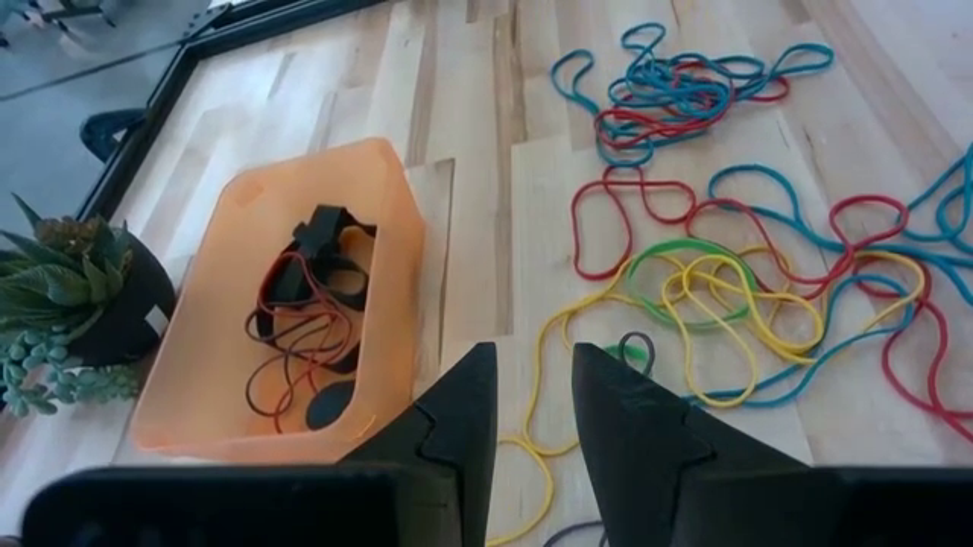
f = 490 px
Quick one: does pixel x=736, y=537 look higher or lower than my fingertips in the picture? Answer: lower
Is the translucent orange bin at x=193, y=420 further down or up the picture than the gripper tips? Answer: down
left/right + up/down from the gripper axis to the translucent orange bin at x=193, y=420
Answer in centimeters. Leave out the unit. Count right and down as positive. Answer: [-17.4, 11.0]
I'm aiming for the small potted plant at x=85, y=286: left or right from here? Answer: left
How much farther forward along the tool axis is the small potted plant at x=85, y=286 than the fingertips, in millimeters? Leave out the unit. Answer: 178
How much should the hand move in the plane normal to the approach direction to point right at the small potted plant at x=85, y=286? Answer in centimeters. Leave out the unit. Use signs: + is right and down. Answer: [-25.6, 5.0]
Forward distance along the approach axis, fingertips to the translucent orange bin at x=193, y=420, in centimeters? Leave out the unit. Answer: 12.9
